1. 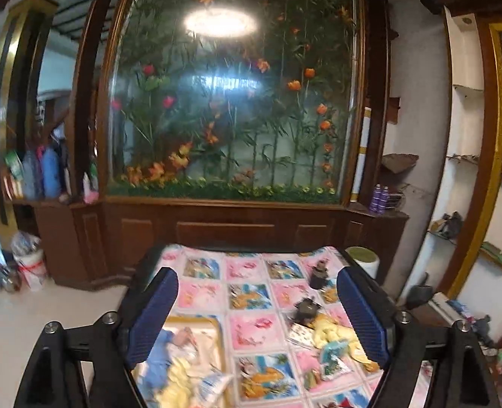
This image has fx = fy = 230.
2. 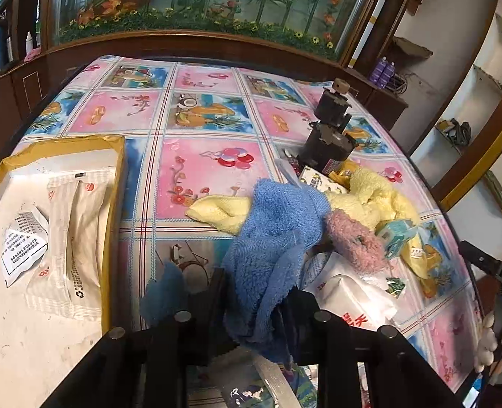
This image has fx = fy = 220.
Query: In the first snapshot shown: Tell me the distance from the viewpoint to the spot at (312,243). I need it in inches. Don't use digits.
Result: Sixty-nine inches
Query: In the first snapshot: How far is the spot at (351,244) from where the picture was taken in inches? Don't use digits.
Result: Sixty-nine inches
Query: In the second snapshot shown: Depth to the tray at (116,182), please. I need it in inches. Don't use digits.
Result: Six inches
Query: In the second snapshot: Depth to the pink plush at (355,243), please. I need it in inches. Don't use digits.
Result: Five inches
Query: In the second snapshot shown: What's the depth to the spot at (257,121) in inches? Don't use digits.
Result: Thirteen inches
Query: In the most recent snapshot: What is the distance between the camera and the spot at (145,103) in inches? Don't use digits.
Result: Twelve inches
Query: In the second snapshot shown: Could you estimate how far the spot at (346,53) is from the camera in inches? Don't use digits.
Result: Forty-three inches
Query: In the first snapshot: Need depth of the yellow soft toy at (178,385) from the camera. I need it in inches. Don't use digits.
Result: Thirteen inches
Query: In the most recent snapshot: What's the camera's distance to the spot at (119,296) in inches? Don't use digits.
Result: Six inches
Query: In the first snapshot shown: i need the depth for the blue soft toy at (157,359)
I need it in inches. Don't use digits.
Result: Fifteen inches
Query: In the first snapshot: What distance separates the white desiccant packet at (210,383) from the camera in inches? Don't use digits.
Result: Thirteen inches
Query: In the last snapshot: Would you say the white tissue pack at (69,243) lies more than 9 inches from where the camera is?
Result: No
